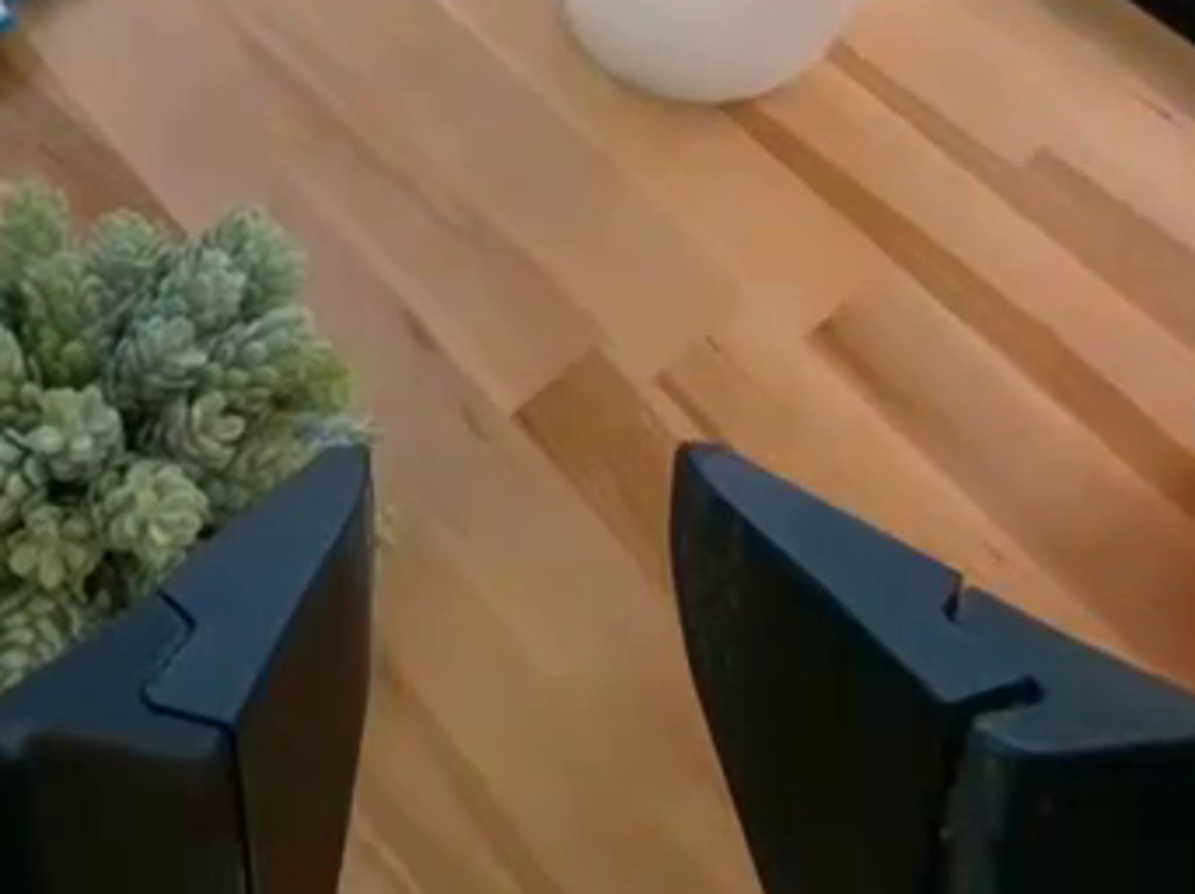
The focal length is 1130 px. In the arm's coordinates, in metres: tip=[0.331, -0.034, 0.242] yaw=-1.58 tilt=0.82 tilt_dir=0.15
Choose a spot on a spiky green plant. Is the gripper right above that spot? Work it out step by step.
Spiky green plant: pixel (68, 420)
Where the gripper would land: (605, 721)
Error right in the image ≈ -0.110 m
Error up in the image ≈ 0.051 m
Image right, in the arm's axes = (cos(yaw), sin(yaw)) = (cos(-1.58), sin(-1.58)) = (-0.009, -1.000)
Image up, in the arm's axes = (-sin(yaw), cos(yaw)) = (1.000, -0.009)
Move = error right * image right + error up * image up = -0.110 * (-0.009, -1.000) + 0.051 * (1.000, -0.009) = (0.052, 0.110) m
Target = tip + move = (0.331, -0.034) + (0.052, 0.110) = (0.383, 0.076) m
Length of the move = sqrt(0.052^2 + 0.110^2) = 0.122 m
Lined up (within 0.02 m)? 0.122 >= 0.02, so no
